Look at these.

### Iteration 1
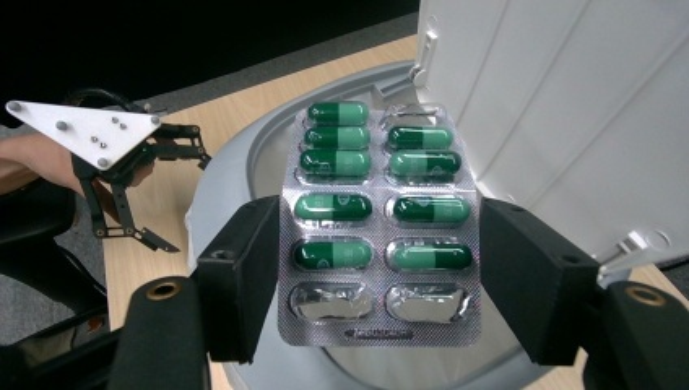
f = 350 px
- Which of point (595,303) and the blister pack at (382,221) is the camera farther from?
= blister pack at (382,221)

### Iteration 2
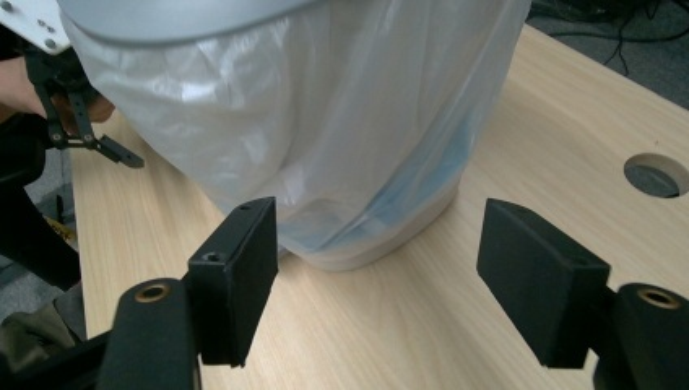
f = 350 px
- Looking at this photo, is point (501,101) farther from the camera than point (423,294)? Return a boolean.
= True
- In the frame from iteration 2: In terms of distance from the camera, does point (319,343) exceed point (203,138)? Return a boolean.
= True
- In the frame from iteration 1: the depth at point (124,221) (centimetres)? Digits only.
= 32.1
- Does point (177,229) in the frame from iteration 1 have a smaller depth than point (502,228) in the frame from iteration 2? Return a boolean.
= False
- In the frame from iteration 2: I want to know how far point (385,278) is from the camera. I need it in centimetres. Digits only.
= 30.4
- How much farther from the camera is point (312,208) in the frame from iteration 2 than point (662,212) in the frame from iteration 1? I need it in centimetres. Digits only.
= 6.3
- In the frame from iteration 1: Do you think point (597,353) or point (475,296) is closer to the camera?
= point (597,353)
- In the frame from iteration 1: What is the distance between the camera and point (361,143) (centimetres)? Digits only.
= 9.5
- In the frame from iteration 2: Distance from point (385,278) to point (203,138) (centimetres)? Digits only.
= 21.2
